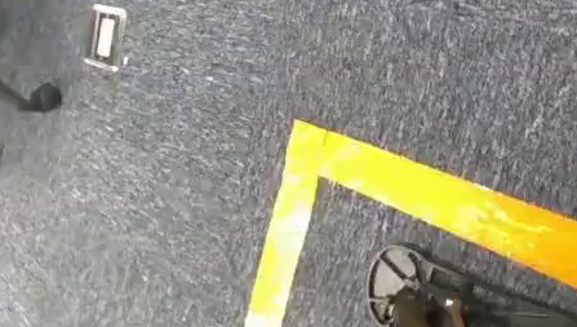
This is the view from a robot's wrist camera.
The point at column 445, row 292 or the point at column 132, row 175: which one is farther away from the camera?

point at column 132, row 175

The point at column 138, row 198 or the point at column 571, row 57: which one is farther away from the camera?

point at column 138, row 198

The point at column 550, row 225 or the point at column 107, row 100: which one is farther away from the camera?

point at column 107, row 100

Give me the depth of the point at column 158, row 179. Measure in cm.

57.0

